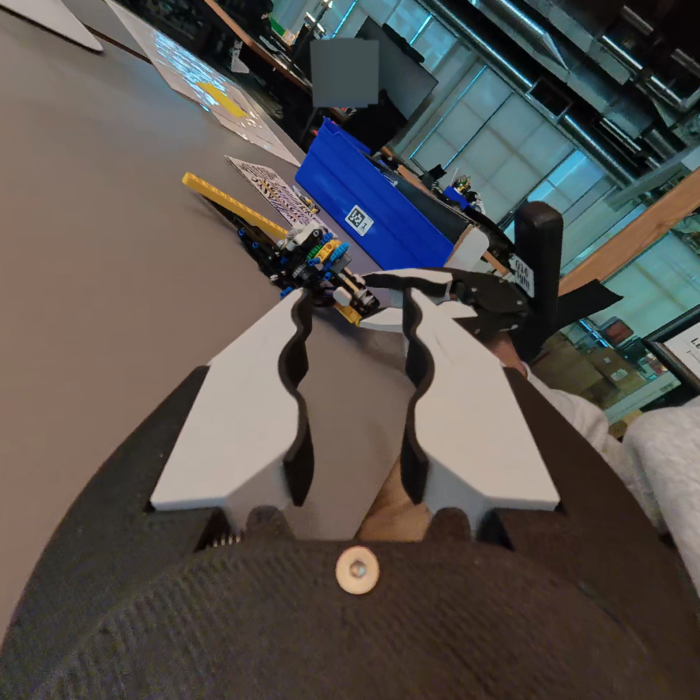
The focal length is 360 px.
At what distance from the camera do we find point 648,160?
4.355m

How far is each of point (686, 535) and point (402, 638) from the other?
24.5 cm

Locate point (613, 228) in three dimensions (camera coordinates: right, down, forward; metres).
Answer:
(3.583, -1.664, 4.625)

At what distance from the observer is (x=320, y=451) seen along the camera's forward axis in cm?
21.9

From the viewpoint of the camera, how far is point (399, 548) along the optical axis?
5.5 centimetres

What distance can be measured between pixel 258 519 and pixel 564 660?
45 millimetres

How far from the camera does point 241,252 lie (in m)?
0.309

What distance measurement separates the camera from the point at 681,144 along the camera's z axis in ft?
12.305

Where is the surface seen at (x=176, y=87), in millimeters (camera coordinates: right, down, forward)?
(-241, -368, 485)

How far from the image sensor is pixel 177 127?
1.302ft

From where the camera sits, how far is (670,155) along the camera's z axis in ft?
12.812

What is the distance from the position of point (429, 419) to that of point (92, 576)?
62 mm

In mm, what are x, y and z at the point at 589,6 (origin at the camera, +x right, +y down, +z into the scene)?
(2461, -3533, 3332)

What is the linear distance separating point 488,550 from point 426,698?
1.9cm

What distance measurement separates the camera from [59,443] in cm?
13.6

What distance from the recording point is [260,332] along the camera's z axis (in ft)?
0.350

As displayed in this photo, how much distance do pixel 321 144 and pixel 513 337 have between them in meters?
0.807

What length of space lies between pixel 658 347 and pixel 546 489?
30.81 inches
